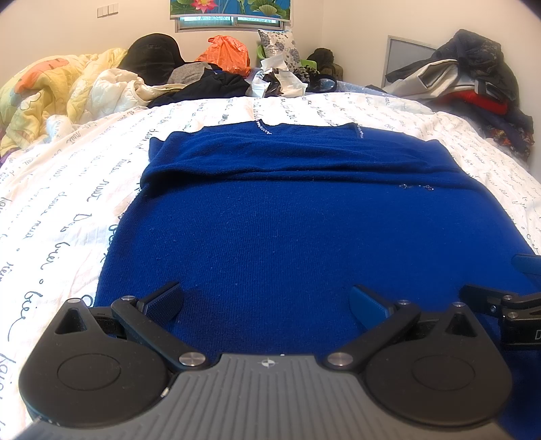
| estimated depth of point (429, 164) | 29.0 centimeters. |
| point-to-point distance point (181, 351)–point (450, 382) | 7.3 centimeters. |
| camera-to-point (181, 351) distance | 6.3 centimeters. |
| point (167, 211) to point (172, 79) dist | 81.8 centimeters. |
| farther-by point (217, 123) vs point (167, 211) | 20.9 centimeters. |
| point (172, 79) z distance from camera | 76.5 centimeters. |
